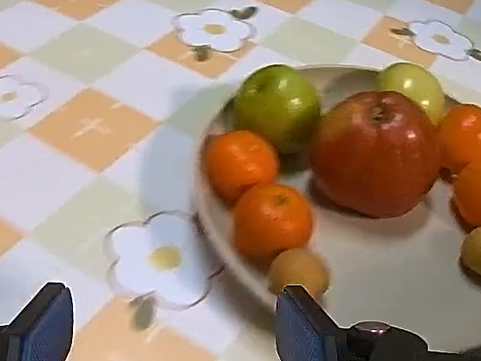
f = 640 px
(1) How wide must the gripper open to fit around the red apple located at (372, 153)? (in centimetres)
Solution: 6.3cm
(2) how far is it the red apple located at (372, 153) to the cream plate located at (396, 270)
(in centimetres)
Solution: 6.0cm
